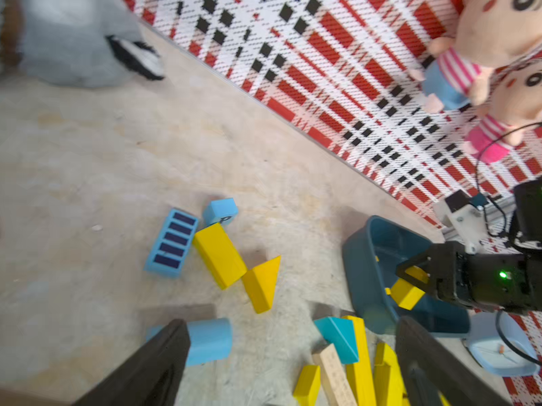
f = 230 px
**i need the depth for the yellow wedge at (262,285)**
23.5 centimetres.

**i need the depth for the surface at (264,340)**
23.8 centimetres.

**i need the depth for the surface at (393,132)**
52.9 centimetres.

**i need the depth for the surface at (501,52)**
28.0 centimetres.

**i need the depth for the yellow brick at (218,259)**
23.8 centimetres.

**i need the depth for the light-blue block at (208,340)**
18.6 centimetres.

